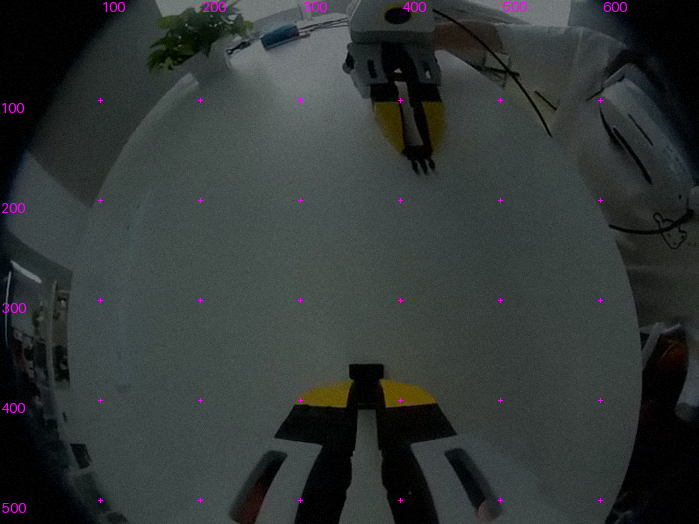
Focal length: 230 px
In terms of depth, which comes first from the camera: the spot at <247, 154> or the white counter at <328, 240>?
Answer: Looking at the spot at <247, 154> and the white counter at <328, 240>, the camera sits closer to the white counter at <328, 240>.
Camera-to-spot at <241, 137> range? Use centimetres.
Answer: From where the picture was taken, the spot at <241, 137> is about 24 cm away.
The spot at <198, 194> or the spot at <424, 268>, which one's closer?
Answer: Measured from the camera, the closer of the spot at <424, 268> and the spot at <198, 194> is the spot at <424, 268>.
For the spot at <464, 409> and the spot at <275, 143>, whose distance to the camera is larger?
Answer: From the camera's viewpoint, the farther of the spot at <464, 409> and the spot at <275, 143> is the spot at <275, 143>.
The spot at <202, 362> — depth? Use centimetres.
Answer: Relative to the camera, the spot at <202, 362> sits at a depth of 15 cm.
